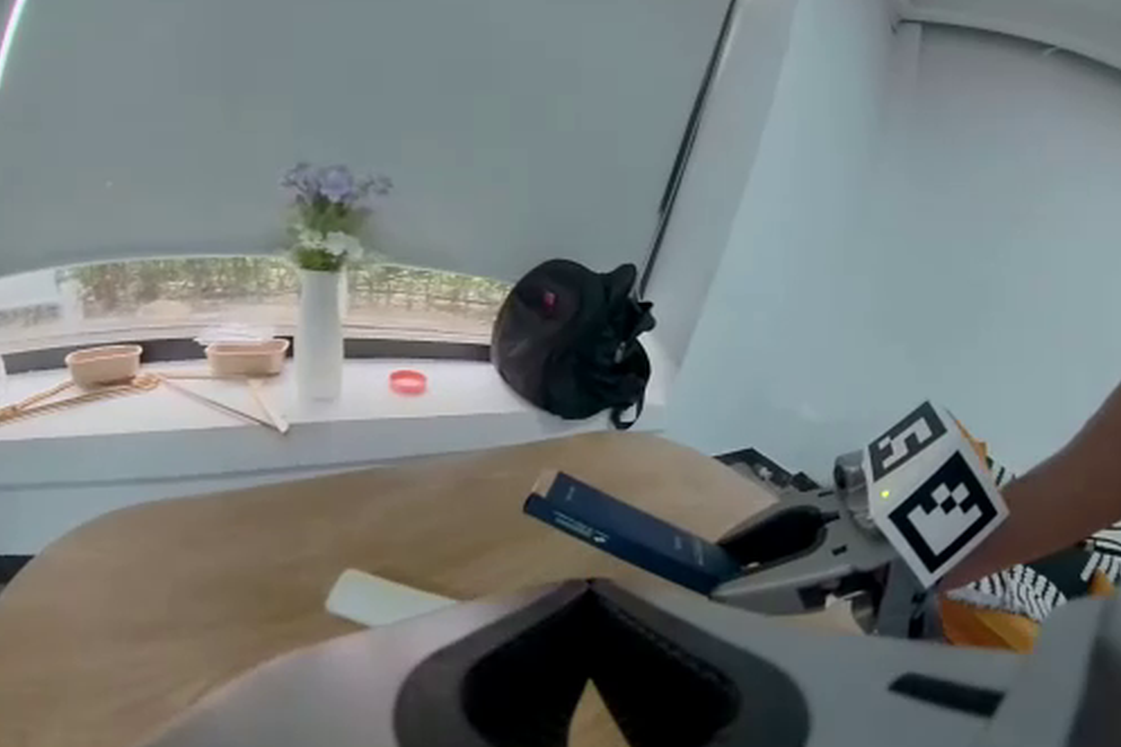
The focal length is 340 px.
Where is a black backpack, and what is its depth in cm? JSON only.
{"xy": [571, 341], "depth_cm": 68.5}
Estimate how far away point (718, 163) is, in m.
0.835
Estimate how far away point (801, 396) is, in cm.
158.7
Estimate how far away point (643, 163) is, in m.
0.845
